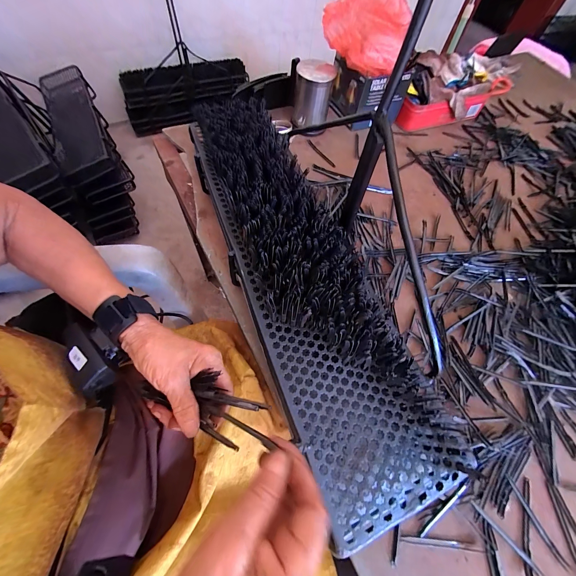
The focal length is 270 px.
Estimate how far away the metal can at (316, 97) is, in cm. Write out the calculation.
Opposite edges: (317, 59), (311, 125)
Real span ≈ 14.5 cm
Span in the image = √((317 - 311)² + (125 - 59)²) = 66 px
Distance from the camera = focal length · real span / span in the image = 270 · 14.5 / 66 = 59.3 cm
